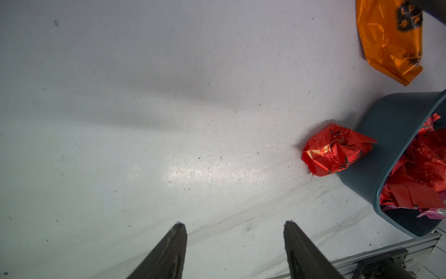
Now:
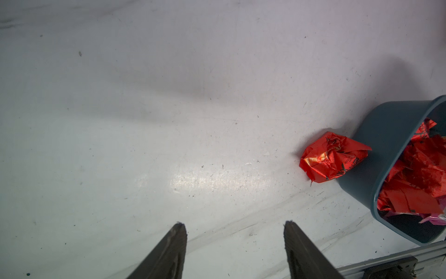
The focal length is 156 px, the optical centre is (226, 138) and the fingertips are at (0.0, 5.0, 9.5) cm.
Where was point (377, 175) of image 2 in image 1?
[381, 169]
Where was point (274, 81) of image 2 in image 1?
[277, 66]
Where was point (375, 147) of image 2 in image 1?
[380, 140]
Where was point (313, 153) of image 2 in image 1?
[316, 146]
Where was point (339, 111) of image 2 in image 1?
[344, 102]
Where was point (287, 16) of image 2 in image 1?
out of view
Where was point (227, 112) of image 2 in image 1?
[227, 99]
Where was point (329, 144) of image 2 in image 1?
[332, 136]
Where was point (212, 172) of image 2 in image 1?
[210, 164]
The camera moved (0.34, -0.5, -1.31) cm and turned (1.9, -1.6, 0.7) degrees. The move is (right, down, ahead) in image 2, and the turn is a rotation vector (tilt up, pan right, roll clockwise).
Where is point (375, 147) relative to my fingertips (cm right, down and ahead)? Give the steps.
In image 1: (380, 140)
Lens distortion: small
With the camera's turn undone = (380, 140) rotated by (-1.9, 1.6, -0.7) degrees = (389, 143)
Shift in x = 389 - 375 = 14 px
Pixels from centre = 389 - 226 = 163 px
Depth = (focal length × move right - pixels from centre × move ahead) / shift = (156 × 0.34 - 163 × (-1.31)) / 14 = (53.04 - (-213.53)) / 14 = 266.57 / 14 = 19.0 cm
Right of the camera = (x - centre x) × depth / focal length = (375 - 226) × 19.0 / 156 = 18.1 cm
Down from the camera = (y - centre y) × depth / focal length = (147 - 138) × 19.0 / 156 = 1.1 cm
From the fingertips = (right, down, depth) - fingertips = (18.1, 1.1, 19.0) - (0.0, 5.0, 9.5) = (18.1, -3.9, 9.5) cm
Would the fingertips close on that exact spot? no
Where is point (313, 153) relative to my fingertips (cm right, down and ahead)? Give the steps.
In image 1: (316, 146)
Lens distortion: small
With the camera's turn undone = (316, 146) rotated by (-1.9, 1.6, -0.7) degrees = (322, 150)
Shift in x = 322 - 313 = 9 px, too small to triangulate
Depth ≈ 20.2 cm
Right of the camera ≈ 11.2 cm
Down from the camera ≈ 1.8 cm
From the fingertips = (right, down, depth) - fingertips = (11.2, 1.8, 20.2) - (0.0, 5.0, 9.5) = (11.2, -3.2, 10.7) cm
Would the fingertips close on that exact spot? no
